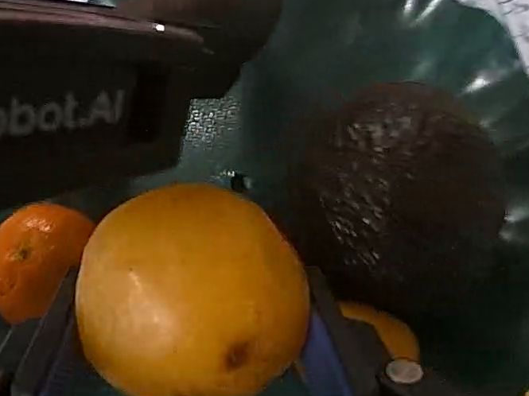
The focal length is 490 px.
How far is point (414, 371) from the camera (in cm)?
7.3
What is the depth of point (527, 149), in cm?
13.7
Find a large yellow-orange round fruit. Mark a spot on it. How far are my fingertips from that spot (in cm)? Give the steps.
Where the fingertips would meet: at (197, 284), depth ≈ 12.9 cm
Large yellow-orange round fruit: at (192, 297), depth ≈ 8.6 cm
Ahead = object depth - fingertip depth = 8.6 - 12.9 = -4.3 cm
Right of the fingertips ≈ -0.1 cm
Down from the fingertips ≈ -1.0 cm
Total distance = √(ahead² + right² + down²) = √((-4.3)² + (-0.1)² + (-1.0)²) = 4.4 cm
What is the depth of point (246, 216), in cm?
10.1
